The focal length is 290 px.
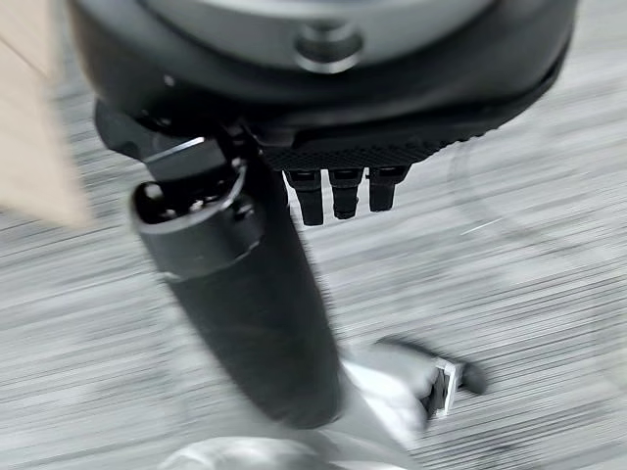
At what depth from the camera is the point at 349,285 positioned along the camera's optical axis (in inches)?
24.85

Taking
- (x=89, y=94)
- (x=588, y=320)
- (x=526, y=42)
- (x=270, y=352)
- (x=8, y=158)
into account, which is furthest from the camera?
(x=89, y=94)

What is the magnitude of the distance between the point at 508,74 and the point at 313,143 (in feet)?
0.125

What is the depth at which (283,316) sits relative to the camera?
80 millimetres

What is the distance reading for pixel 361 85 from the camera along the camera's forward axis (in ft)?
0.169

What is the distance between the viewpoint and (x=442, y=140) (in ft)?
0.224

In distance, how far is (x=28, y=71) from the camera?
0.627m

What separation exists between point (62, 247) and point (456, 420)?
0.949 meters

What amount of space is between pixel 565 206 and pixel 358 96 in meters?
0.785

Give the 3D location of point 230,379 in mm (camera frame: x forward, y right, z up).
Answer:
(89, -25, -41)

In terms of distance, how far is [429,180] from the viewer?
2.165 feet

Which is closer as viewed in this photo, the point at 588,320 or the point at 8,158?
the point at 8,158

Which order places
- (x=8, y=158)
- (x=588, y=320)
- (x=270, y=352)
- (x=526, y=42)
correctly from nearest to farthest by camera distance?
(x=526, y=42) → (x=270, y=352) → (x=8, y=158) → (x=588, y=320)

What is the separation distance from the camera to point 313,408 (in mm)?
105

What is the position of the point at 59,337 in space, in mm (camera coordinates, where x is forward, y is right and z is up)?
(664, -575, -209)

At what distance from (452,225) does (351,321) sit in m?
0.300

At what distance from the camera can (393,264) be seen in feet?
2.073

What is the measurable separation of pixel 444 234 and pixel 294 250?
0.626 m

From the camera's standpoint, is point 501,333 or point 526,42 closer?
point 526,42

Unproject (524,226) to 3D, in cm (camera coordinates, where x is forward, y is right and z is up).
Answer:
(62.8, 44.8, 3.8)

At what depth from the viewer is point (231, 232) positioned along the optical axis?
65mm

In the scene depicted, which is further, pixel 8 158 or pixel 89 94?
pixel 89 94

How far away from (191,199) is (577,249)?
2.613 ft
